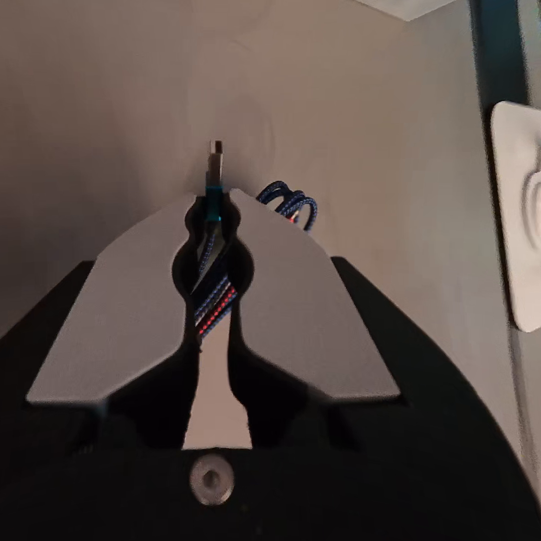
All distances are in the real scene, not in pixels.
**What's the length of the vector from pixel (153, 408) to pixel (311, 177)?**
18.4cm.

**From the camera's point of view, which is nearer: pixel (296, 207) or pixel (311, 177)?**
Pixel (296, 207).

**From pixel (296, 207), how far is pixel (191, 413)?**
10.8cm.

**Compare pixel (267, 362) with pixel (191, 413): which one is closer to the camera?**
Pixel (267, 362).

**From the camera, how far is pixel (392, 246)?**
28.2cm.

